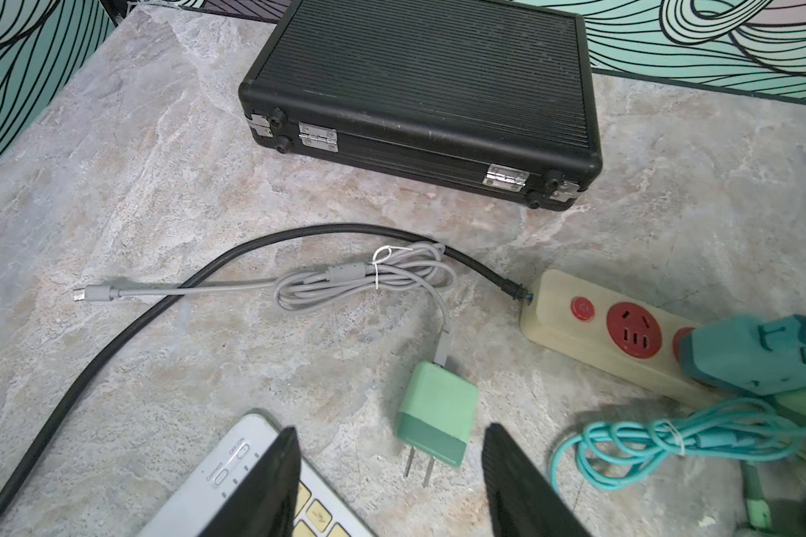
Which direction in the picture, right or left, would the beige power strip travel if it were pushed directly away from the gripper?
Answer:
right
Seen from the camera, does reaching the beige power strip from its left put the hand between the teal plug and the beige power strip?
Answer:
no
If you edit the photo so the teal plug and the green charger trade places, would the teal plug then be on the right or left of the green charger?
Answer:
left
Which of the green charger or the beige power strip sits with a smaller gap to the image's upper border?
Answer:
the beige power strip
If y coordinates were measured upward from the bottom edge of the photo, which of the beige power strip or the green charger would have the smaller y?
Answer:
the green charger
